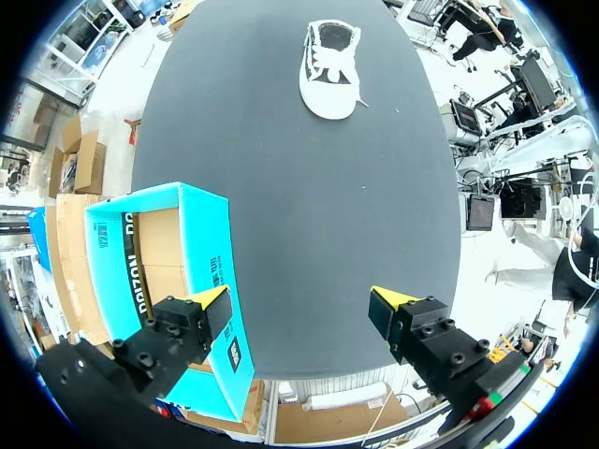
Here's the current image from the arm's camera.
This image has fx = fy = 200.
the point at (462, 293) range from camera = 1116 mm.
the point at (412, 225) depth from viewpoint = 319 mm.
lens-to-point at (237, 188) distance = 310 mm.
